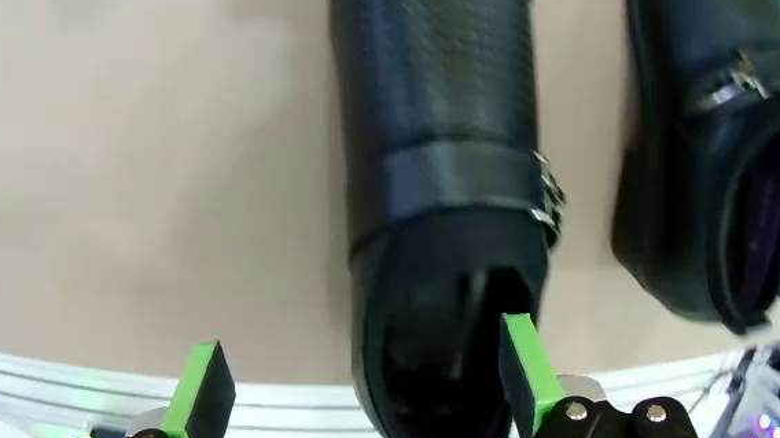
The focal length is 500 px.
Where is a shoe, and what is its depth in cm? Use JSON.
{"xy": [455, 198], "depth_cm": 14.2}
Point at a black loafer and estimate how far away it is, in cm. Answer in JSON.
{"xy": [705, 194], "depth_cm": 18.5}
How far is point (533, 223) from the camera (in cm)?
15.4
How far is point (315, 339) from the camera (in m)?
0.256
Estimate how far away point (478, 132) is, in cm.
15.1
